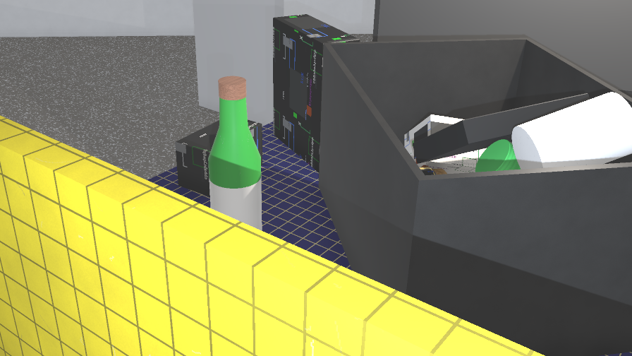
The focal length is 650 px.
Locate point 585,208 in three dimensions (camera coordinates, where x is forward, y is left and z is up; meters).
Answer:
(0.577, -0.239, -0.027)

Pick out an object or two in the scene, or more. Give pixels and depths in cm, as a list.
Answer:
- box [485,129]: 68.4 cm
- bottle [235,158]: 71.5 cm
- mug [576,135]: 63.4 cm

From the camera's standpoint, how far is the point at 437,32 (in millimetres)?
1134

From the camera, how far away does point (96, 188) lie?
0.908ft

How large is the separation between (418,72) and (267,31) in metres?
1.799

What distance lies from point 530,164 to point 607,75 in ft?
1.711

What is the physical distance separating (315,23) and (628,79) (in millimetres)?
528

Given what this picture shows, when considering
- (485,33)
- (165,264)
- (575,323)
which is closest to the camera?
(165,264)

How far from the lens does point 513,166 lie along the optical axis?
701 millimetres

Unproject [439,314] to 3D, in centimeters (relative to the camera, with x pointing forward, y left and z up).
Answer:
(21.0, -4.0, -4.4)

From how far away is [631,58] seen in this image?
3.484 ft

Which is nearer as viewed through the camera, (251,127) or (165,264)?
(165,264)

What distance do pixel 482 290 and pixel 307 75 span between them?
49.1 cm

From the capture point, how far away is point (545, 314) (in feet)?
2.064

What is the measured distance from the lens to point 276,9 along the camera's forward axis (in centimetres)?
257.1

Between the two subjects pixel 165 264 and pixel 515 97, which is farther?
pixel 515 97

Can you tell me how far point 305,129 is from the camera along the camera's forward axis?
1.029m

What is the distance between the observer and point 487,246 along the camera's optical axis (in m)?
0.576
